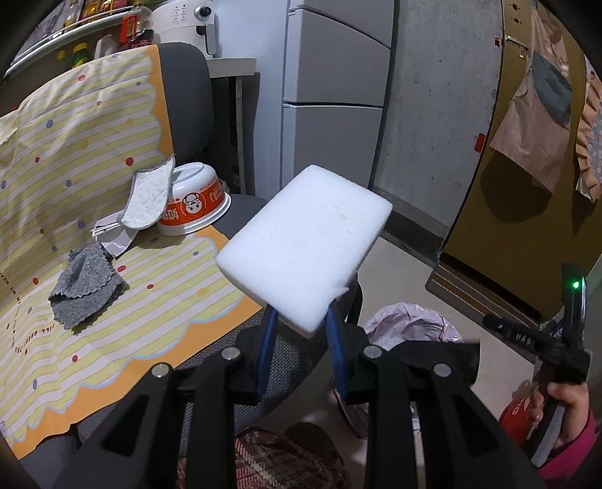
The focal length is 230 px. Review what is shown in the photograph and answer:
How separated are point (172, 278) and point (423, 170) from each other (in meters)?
0.987

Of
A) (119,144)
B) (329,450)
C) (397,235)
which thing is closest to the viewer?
(119,144)

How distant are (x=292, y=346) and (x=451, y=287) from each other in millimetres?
940

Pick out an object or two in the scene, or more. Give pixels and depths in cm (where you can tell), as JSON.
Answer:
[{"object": "white foam sponge", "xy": [305, 245], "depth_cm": 12.5}, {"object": "crumpled grey rag", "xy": [85, 280]}]

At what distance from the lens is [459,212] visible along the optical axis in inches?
30.35

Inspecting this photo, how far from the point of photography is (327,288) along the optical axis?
0.113m

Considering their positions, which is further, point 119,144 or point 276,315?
point 119,144

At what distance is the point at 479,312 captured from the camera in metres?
0.755

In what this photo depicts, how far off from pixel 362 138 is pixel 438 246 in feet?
2.012

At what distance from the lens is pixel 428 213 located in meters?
0.926

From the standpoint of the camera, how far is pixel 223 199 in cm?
36.7

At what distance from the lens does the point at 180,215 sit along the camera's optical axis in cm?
31.1

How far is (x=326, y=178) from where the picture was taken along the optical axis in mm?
151

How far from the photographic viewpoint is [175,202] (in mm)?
300

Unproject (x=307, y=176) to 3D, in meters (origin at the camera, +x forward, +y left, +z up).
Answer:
(0.152, -0.005, 0.052)

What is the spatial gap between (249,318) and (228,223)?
175 millimetres

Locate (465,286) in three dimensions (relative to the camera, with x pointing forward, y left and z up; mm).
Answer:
(860, -756, -153)

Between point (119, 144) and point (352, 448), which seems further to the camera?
point (352, 448)
